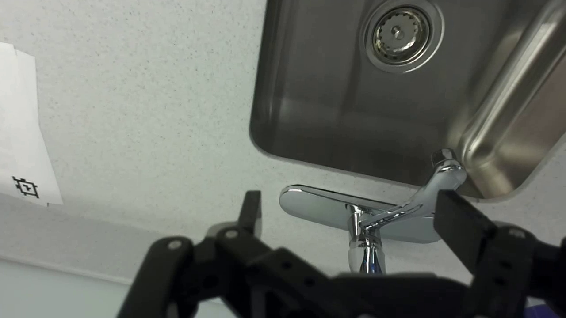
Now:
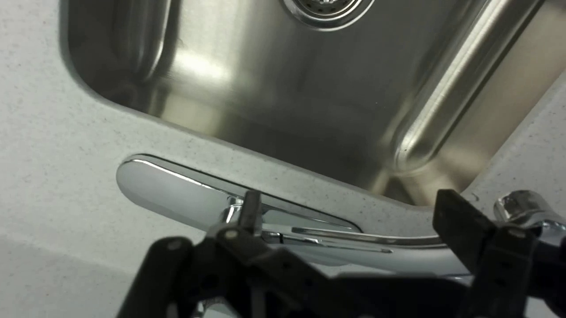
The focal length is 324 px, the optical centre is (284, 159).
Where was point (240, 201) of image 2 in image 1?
[357, 208]
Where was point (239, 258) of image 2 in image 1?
on the gripper
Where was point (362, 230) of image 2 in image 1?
hidden
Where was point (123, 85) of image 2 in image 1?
[267, 136]
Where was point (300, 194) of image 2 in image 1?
[400, 200]
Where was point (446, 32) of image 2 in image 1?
[499, 63]
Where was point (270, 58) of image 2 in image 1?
[359, 96]
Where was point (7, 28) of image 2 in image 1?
[219, 125]
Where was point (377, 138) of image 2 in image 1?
[447, 143]
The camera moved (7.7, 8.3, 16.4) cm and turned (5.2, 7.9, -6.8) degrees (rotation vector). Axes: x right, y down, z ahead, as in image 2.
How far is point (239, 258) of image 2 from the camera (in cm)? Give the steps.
In image 1: it moves with the camera, so can't triangulate
Depth ≈ 10.2 cm
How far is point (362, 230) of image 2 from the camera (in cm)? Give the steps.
In image 1: hidden, so can't triangulate
Depth ≈ 33.3 cm
